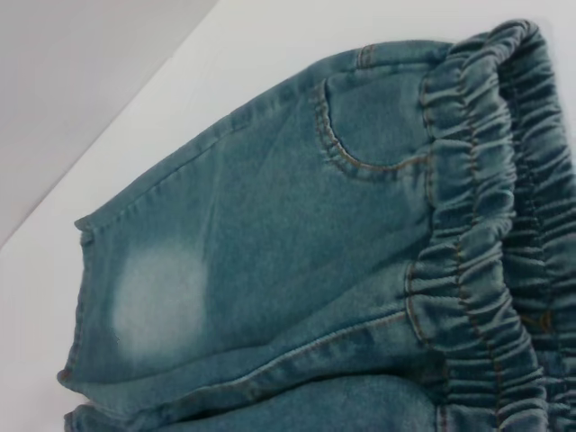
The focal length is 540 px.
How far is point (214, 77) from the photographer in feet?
1.542

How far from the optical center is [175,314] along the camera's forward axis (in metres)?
0.455

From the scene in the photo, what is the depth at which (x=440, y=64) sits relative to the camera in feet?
0.900

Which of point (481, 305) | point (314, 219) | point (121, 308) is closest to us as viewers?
point (481, 305)

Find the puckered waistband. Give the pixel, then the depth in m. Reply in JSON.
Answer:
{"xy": [477, 226], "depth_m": 0.242}

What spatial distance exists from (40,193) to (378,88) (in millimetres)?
627

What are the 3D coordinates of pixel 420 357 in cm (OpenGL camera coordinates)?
(5.8, -6.4, -24.8)

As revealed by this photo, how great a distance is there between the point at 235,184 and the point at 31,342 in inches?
18.30

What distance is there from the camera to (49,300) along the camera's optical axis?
0.688 m

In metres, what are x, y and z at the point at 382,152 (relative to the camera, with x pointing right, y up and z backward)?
(0.050, 0.036, -0.304)

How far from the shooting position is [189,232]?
458mm

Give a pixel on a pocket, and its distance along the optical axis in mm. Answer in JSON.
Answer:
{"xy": [360, 126], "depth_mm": 321}

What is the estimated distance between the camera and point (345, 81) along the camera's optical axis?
1.103 ft

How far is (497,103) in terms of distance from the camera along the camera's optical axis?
0.241 m

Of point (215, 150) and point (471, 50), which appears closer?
point (471, 50)

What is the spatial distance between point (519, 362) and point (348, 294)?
0.088m

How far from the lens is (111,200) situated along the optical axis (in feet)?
1.917

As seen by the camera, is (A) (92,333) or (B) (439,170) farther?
(A) (92,333)

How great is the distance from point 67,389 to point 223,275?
320mm
